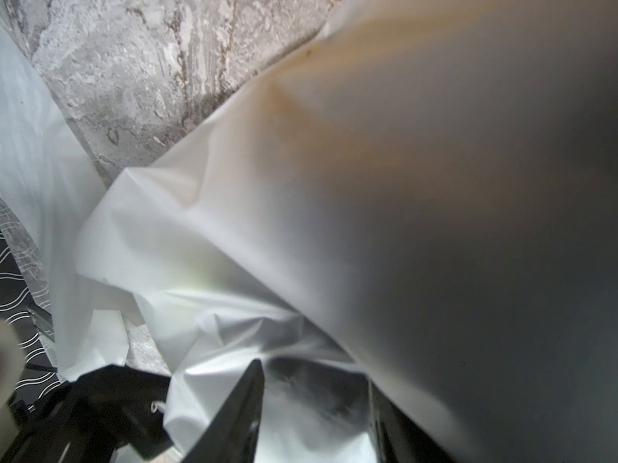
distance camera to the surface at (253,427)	0.079 m
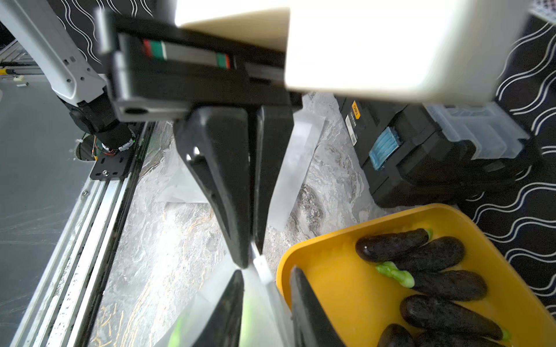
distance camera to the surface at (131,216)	0.389 m
